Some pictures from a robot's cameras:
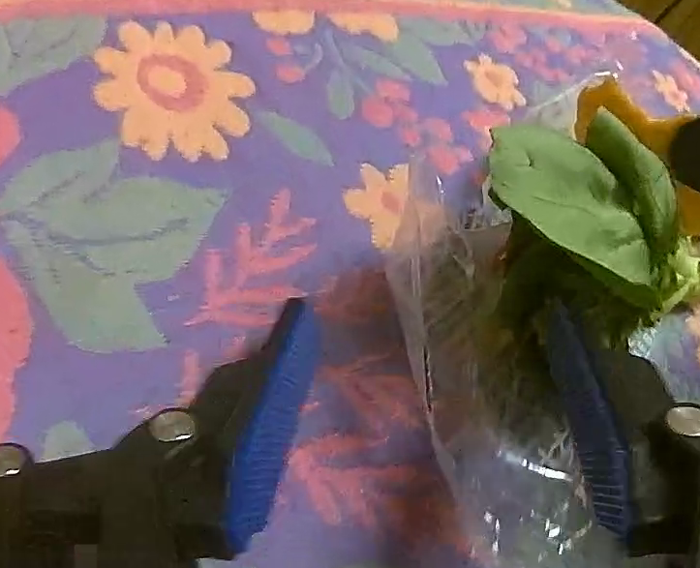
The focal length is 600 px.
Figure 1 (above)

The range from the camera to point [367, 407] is 6 inches.
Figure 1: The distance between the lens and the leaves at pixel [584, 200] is 5 inches.
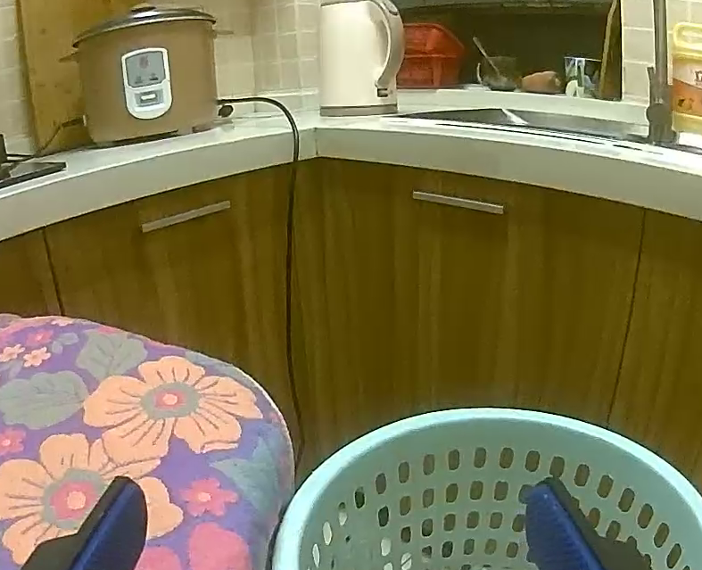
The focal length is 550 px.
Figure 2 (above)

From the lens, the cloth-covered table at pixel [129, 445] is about 11 inches away.
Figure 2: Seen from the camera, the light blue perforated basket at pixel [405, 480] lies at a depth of 15 inches.
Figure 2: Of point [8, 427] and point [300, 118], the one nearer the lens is point [8, 427].
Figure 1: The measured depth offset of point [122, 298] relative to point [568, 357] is 1 inch.
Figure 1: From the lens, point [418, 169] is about 7 inches away.
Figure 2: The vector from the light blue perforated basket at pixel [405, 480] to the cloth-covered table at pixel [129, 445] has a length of 8 inches.
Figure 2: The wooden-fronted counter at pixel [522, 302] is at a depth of 28 inches.
